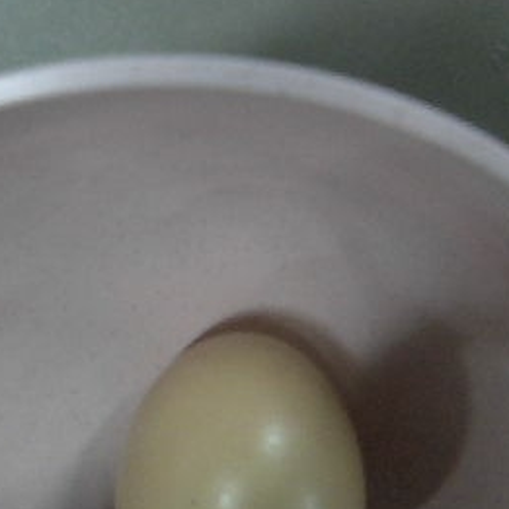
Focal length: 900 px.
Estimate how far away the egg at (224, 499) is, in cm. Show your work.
Physical span ≈ 4.2 cm
Opposite edges: (116, 499), (363, 499)
Apparent span = 363 − 116 = 247 px
Depth = focal length × physical span ÷ apparent span = 900 × 4.2 ÷ 247 = 15.3 cm
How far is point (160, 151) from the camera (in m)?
0.123
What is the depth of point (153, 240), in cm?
15.6
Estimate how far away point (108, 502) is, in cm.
17.6
